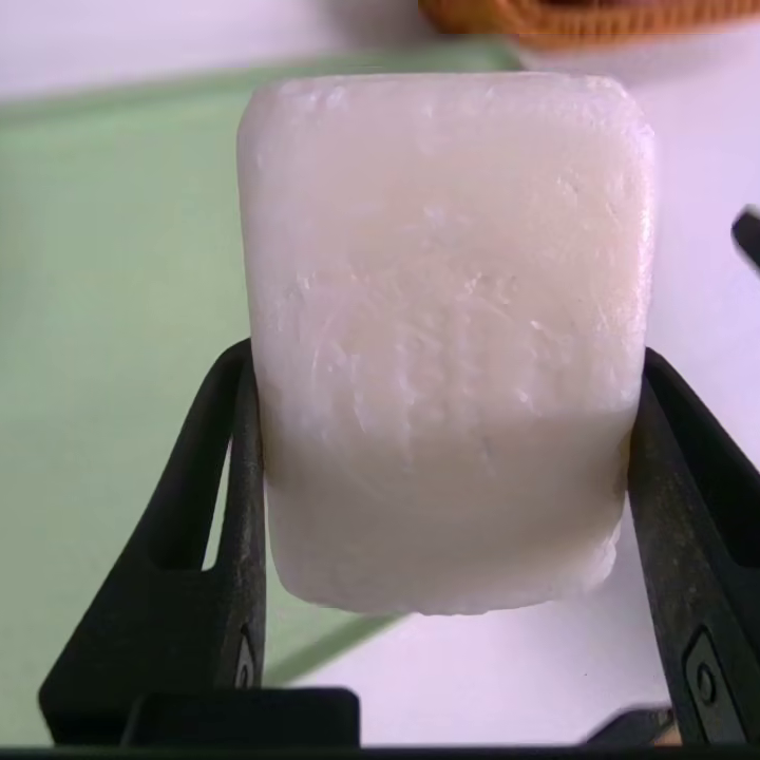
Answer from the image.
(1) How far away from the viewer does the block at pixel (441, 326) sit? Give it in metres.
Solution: 0.096 m.
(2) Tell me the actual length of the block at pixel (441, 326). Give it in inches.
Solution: 3.2 in.
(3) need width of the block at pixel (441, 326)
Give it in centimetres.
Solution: 5.7 cm.
